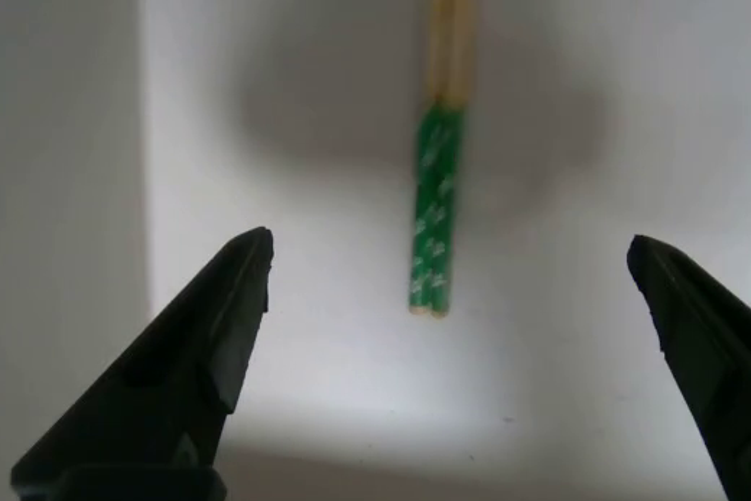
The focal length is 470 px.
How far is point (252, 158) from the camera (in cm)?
16.2
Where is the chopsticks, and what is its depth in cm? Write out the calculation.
Pixel: (439, 217)
Opposite edges: (415, 154), (460, 159)
Size in the image = sqrt((460 - 415)**2 + (159 - 154)**2) = 45 px
Real size ~ 1.5 cm
Depth = focal length * real size / size in the image = 470 * 1.5 / 45 = 15.7 cm
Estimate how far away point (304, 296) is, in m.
0.180
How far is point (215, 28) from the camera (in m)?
0.147
